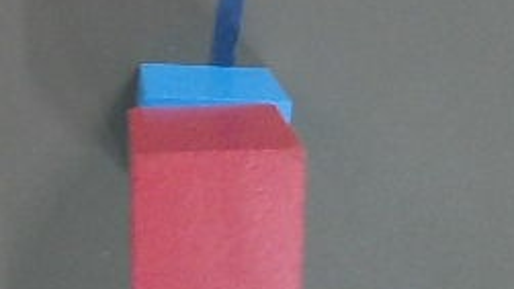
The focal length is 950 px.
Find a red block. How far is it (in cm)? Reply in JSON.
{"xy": [218, 173], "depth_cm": 26.9}
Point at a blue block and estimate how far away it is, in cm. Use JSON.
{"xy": [168, 85], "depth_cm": 33.7}
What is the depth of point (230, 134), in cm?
28.4
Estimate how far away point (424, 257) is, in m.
0.386
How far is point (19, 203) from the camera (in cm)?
37.3
